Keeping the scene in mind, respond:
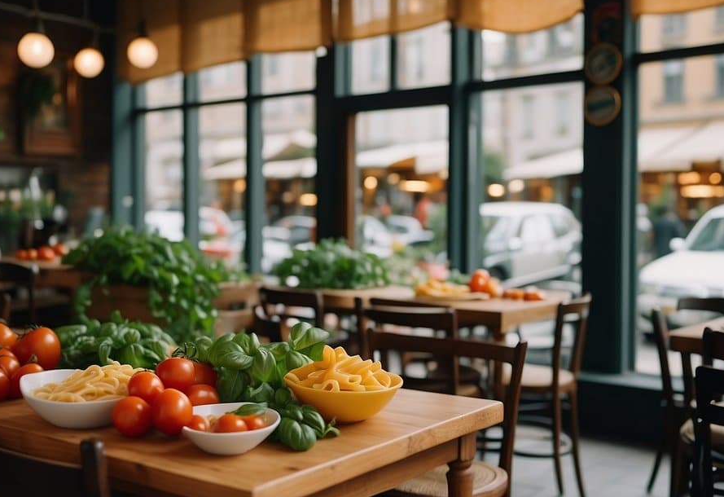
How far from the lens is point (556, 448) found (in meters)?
4.07

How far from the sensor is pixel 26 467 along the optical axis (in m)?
1.66

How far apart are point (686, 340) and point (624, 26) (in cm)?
248

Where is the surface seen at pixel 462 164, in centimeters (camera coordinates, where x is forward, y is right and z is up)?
(621, 69, 57)

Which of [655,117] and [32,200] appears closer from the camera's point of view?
[655,117]

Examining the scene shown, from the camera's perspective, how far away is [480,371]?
4.52m

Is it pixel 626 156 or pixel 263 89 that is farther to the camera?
pixel 263 89

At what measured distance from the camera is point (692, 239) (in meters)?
5.25

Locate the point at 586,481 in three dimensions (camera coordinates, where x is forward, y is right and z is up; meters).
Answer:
(4.41, 1.10, -1.14)

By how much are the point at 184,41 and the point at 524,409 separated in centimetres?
493

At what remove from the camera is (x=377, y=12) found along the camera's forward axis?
6.33 meters

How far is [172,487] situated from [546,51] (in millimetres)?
4675

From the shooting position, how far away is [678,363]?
535cm

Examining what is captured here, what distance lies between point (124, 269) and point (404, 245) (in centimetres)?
265

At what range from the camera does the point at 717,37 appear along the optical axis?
5.02 meters

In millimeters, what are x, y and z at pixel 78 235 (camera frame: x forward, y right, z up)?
(8728, -2710, 128)

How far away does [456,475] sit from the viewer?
86.7 inches

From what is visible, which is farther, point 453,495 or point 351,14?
point 351,14

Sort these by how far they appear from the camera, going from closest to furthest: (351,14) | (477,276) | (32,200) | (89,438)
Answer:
(89,438) → (477,276) → (351,14) → (32,200)

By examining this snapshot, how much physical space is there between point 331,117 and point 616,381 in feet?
9.91

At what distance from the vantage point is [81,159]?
28.7 ft

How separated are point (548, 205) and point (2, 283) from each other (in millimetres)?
4044

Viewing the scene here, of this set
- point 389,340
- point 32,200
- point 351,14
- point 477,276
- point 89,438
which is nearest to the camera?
point 89,438
